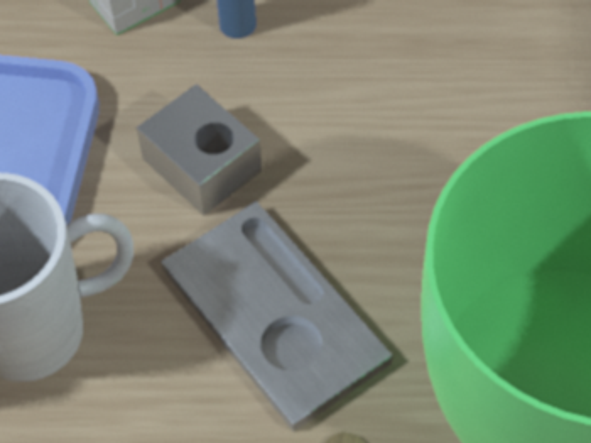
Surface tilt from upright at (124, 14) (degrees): 0
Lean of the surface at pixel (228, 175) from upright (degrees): 1
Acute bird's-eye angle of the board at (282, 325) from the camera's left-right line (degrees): 53
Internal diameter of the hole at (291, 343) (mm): 36
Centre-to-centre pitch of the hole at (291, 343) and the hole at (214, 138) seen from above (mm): 141
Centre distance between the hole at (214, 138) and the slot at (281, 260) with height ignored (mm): 86
